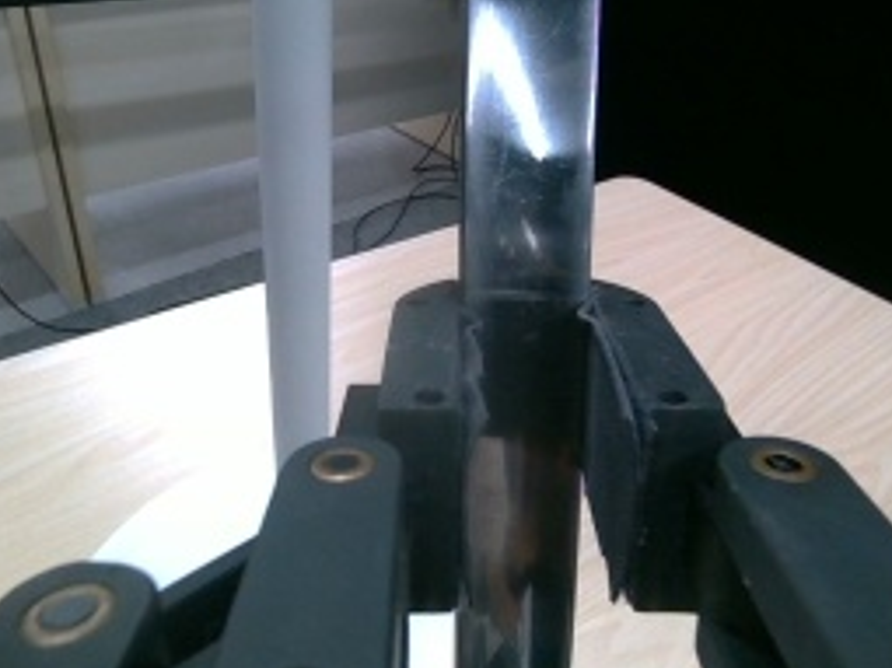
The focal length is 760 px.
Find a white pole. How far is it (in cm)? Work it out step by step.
Position in the image: (302, 159)
Edges: (264, 171), (330, 171)
Span in the image = 330 - 264 = 66 px
Physical span ≈ 1.7 cm
Depth = focal length × physical span / span in the image = 760 × 1.7 / 66 = 19.6 cm
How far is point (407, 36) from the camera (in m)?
1.884
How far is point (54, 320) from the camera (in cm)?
156.1
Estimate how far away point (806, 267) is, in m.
0.631
